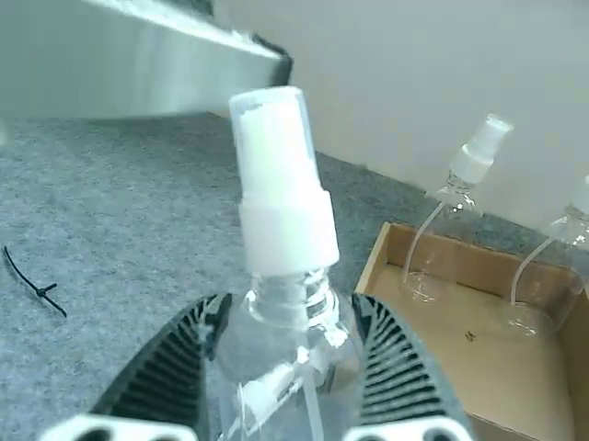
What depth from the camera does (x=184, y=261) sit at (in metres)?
0.344

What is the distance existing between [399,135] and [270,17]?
21.4 centimetres

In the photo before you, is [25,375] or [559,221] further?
[559,221]

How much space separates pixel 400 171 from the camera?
0.489 m

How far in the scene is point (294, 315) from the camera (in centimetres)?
10.0

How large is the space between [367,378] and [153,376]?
0.146 ft

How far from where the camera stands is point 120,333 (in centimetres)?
27.9

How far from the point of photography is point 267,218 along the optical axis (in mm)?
93

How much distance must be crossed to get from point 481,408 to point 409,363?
20.4cm

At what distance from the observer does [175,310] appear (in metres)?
0.298

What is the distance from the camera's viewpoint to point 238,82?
0.098 metres

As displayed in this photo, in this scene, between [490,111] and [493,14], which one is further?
[490,111]

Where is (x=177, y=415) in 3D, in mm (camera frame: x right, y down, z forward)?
(-25, 38, 82)

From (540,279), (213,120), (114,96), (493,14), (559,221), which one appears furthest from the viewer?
(213,120)

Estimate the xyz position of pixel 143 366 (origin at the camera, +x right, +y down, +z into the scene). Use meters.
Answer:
(-0.033, 0.030, 0.085)

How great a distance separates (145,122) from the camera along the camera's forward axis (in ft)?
1.870

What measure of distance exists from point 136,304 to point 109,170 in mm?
215
